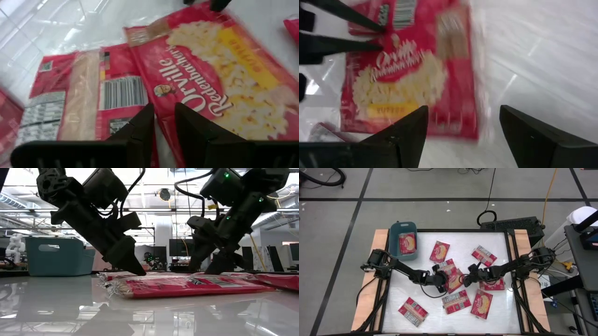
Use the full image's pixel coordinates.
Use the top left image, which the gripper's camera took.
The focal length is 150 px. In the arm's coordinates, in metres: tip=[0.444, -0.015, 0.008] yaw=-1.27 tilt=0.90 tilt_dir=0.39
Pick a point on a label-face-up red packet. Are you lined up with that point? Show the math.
Label-face-up red packet: pixel (191, 88)
Spot straight below the gripper: (164, 111)
Offset right in the image ~ 0.020 m
Offset up in the image ~ 0.015 m
Image right, in the arm's axes = (cos(yaw), sin(yaw)) = (cos(-1.27), sin(-1.27)) = (0.296, -0.955)
Image up, in the arm's axes = (-sin(yaw), cos(yaw)) = (0.955, 0.296)
Move = offset right * image right + offset up * image up = 0.020 * (0.296, -0.955) + 0.015 * (0.955, 0.296) = (0.020, -0.015) m
Goal = tip + move = (0.444, -0.015) + (0.020, -0.015) = (0.464, -0.030) m
Distance to move = sqrt(0.020**2 + (-0.015)**2) = 0.025 m
Lined up (within 0.02 m)? 0.025 >= 0.02, so no
